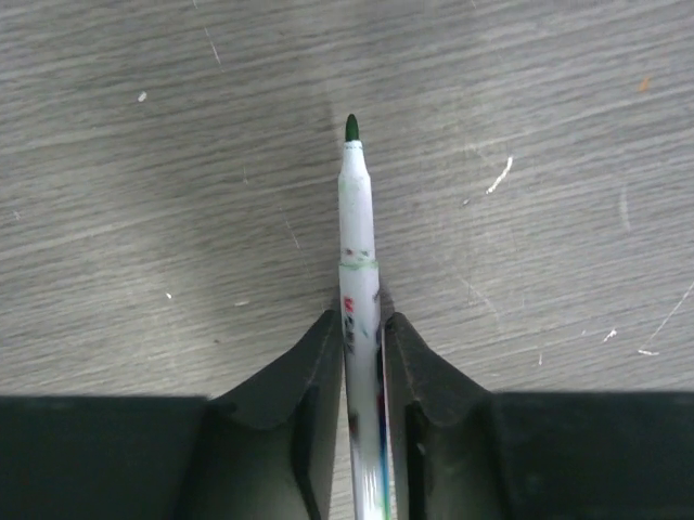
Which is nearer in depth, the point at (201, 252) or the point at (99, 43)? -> the point at (99, 43)
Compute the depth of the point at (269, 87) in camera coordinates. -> approx. 127 mm
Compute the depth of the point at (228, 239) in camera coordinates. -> approx. 141 mm
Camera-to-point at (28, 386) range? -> approx. 155 mm
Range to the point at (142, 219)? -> approx. 138 mm
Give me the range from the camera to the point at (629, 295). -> approx. 154 mm
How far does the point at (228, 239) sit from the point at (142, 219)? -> approx. 25 mm
